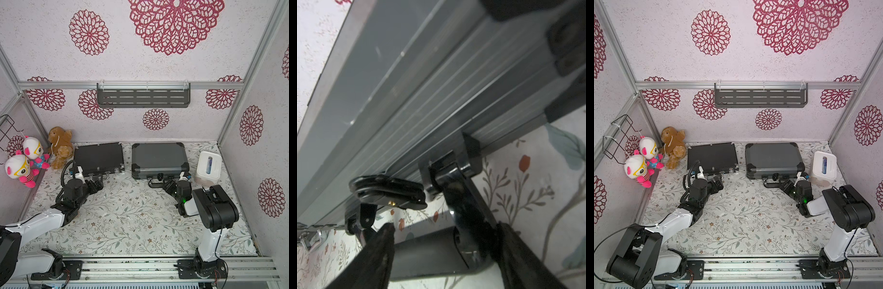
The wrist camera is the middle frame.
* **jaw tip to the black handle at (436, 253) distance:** 1.8 cm
